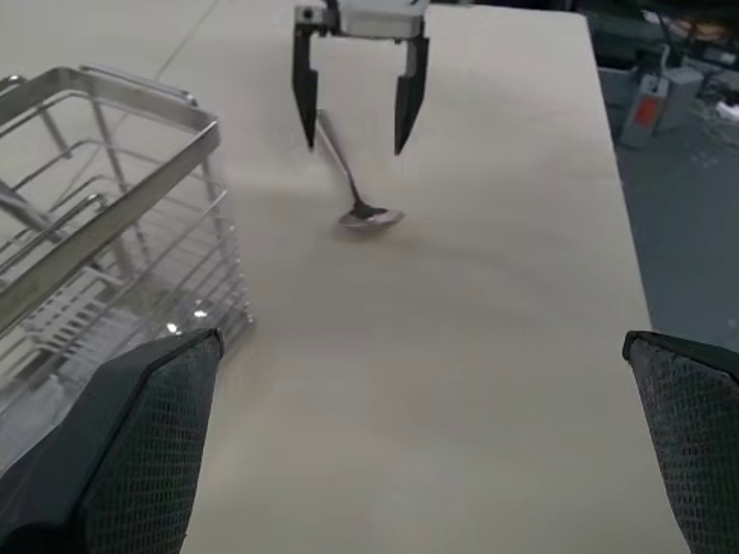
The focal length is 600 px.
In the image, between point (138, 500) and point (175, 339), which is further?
point (175, 339)

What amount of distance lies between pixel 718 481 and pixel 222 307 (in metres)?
0.252

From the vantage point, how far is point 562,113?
19.85 inches

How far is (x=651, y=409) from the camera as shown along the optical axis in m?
0.094

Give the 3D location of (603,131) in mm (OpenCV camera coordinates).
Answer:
(189, -117, 489)

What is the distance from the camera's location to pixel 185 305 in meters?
0.281

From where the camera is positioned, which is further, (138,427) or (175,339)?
(175,339)

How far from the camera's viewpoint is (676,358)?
8.6 cm

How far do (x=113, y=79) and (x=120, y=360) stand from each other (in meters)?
0.202

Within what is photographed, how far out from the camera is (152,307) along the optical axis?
0.265 meters

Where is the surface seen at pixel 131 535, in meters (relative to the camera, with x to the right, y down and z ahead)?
(-0.027, 0.029, 0.065)

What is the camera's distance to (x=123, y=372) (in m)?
0.075

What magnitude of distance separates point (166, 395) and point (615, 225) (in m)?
0.380

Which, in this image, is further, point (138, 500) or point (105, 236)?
point (105, 236)

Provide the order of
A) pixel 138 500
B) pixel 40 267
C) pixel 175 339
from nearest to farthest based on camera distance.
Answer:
pixel 138 500 < pixel 175 339 < pixel 40 267

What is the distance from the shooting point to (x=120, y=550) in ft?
0.206

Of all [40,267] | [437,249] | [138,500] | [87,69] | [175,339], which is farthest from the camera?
[437,249]

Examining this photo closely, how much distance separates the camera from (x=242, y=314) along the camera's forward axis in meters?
0.309

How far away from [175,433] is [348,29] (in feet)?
0.958

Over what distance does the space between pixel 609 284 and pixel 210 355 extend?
0.313 meters

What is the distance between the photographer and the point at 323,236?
379 millimetres

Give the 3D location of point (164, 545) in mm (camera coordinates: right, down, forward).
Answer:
(-26, 34, 73)
